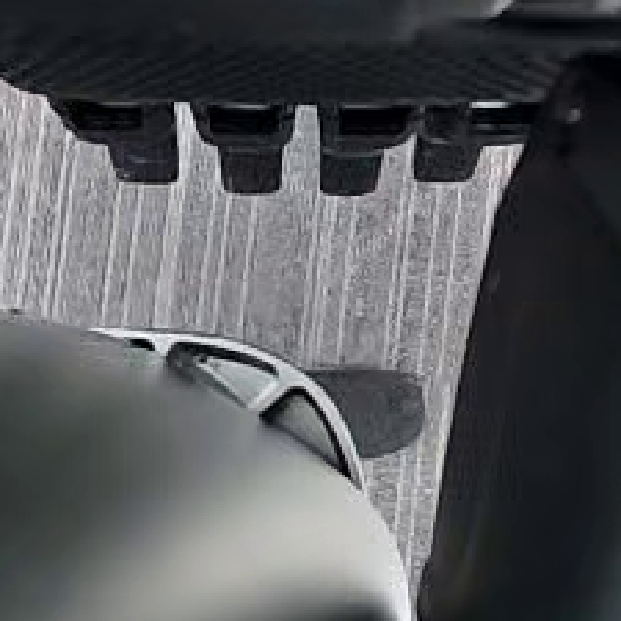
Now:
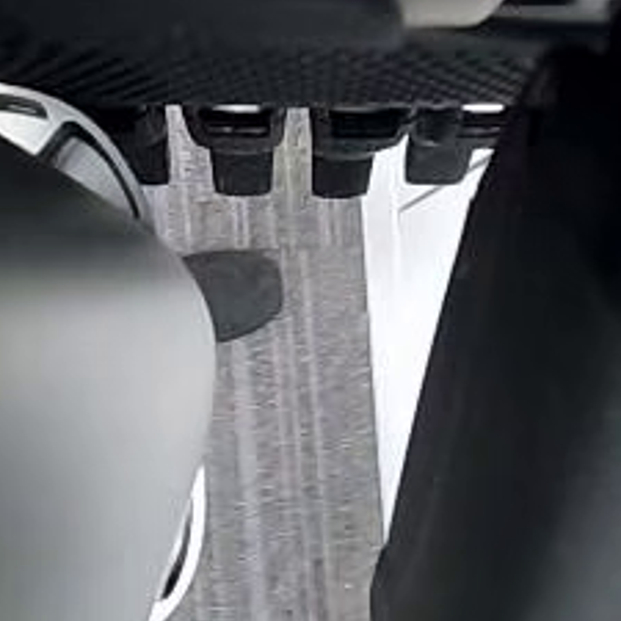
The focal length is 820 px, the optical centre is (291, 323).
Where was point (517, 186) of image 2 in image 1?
on the gripper
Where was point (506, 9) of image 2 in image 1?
on the gripper
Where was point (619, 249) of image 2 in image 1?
on the gripper
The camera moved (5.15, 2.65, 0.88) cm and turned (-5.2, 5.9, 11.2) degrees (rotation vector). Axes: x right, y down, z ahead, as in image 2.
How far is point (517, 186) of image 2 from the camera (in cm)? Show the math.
Same point in image 1: it moves with the camera, so can't triangulate
Estimated depth ≈ 6.1 cm
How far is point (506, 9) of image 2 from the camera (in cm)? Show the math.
Same point in image 1: it moves with the camera, so can't triangulate
Estimated depth ≈ 6.2 cm
